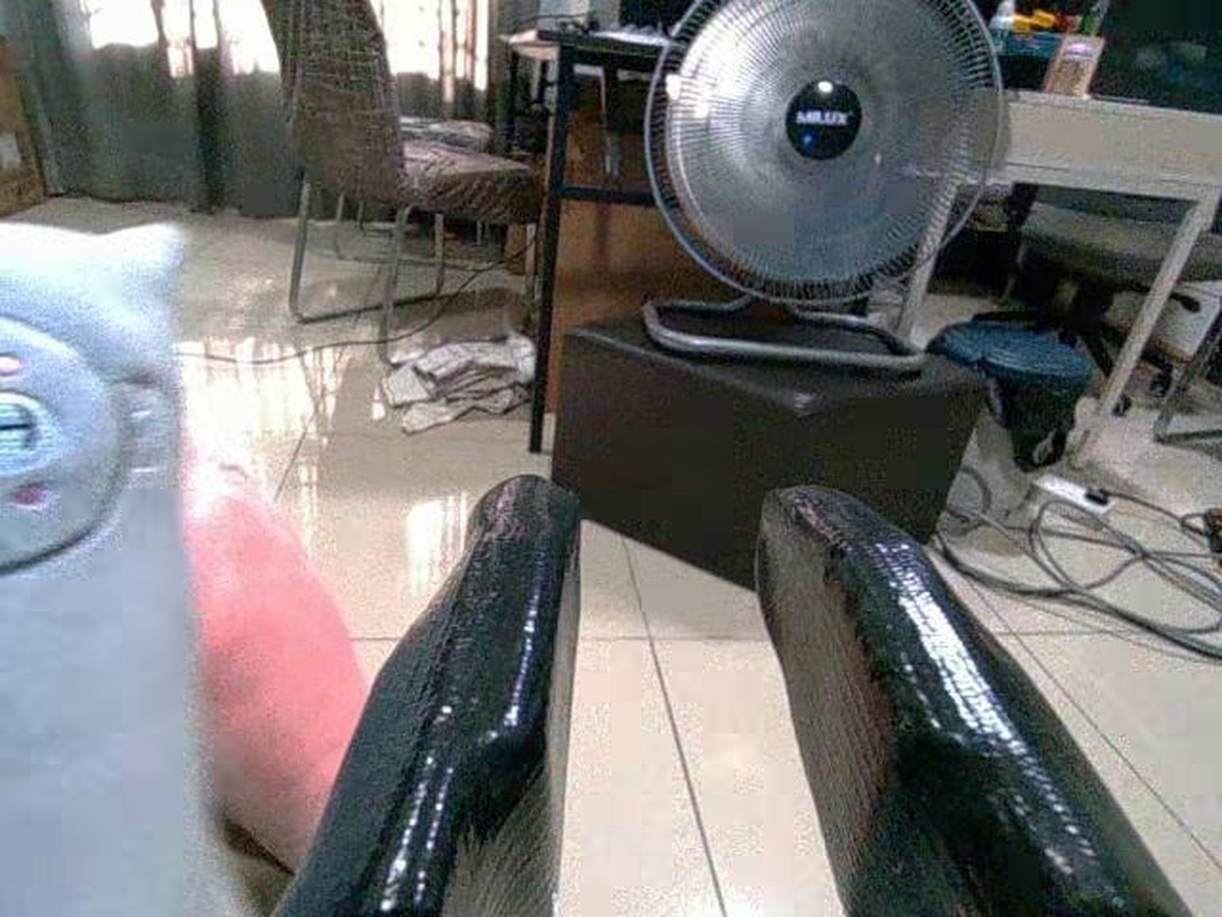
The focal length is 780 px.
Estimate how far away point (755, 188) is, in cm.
103.3
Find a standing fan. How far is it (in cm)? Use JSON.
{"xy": [821, 142], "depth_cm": 97.9}
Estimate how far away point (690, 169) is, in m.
1.04
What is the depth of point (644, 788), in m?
0.82
